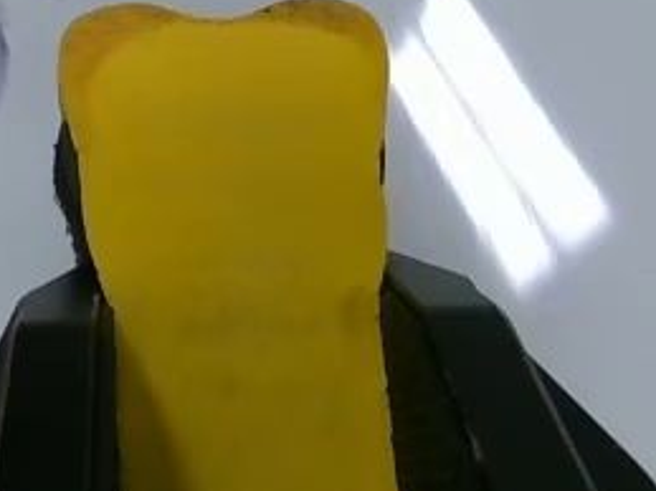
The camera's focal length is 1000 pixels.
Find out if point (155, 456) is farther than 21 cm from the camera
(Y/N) N
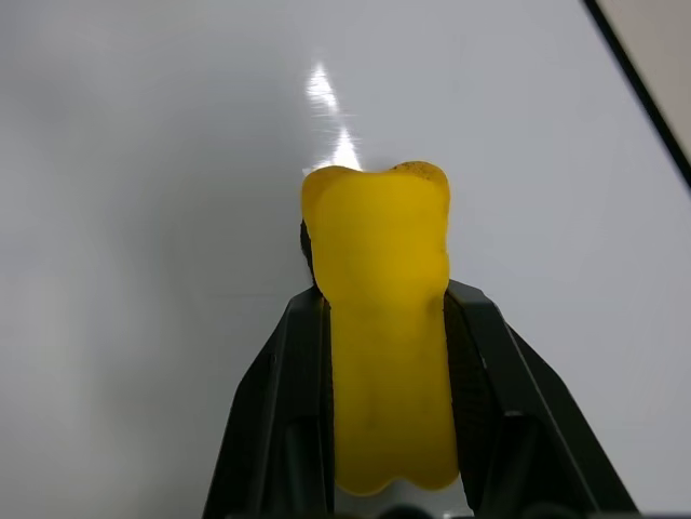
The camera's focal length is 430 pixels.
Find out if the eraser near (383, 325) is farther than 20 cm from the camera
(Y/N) N
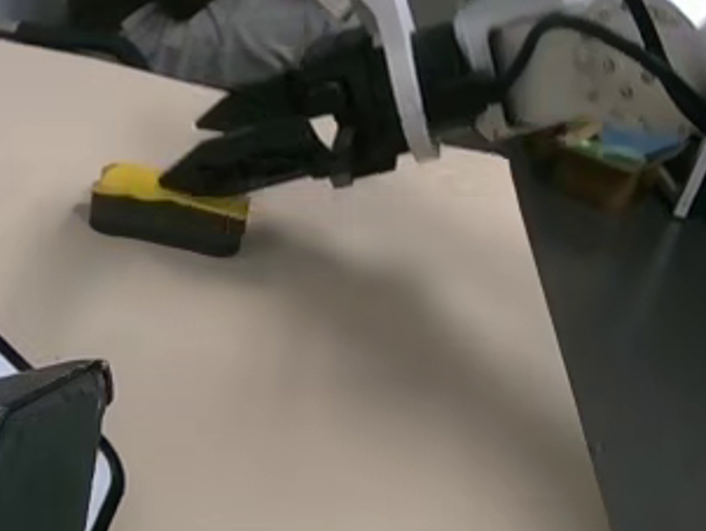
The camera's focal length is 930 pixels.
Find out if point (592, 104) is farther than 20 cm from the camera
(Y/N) Y
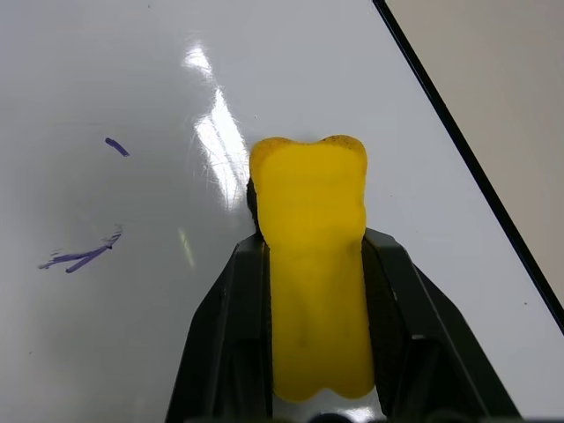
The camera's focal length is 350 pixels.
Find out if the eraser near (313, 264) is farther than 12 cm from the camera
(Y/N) N
